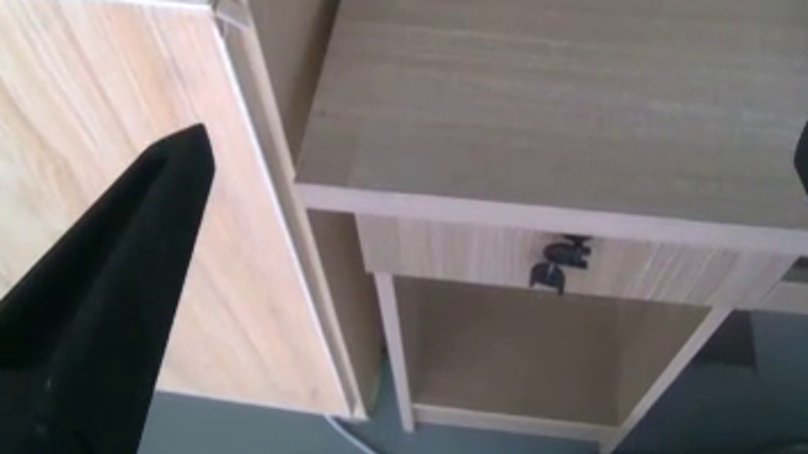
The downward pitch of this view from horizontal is 60°.
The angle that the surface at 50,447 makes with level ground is 89°.
